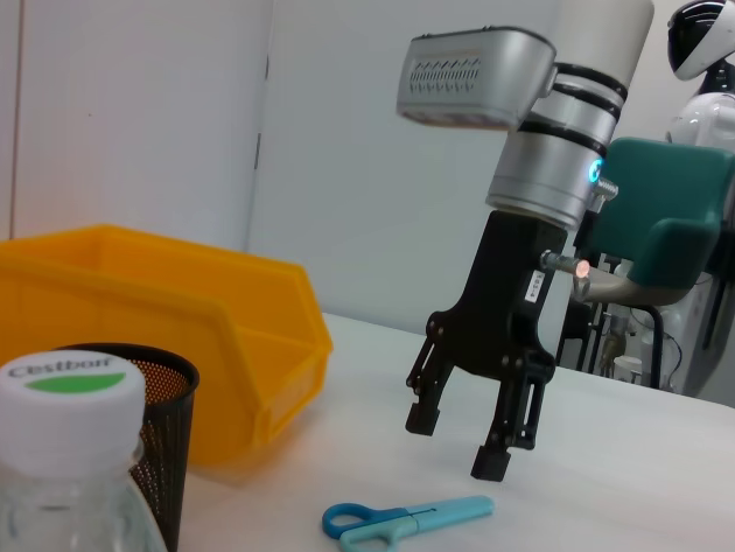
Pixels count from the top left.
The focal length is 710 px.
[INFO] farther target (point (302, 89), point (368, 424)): point (302, 89)
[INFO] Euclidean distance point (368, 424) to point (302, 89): 441 mm
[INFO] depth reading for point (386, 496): 479 mm
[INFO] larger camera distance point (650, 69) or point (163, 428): point (650, 69)
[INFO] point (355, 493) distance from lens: 476 mm
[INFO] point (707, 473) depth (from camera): 596 mm
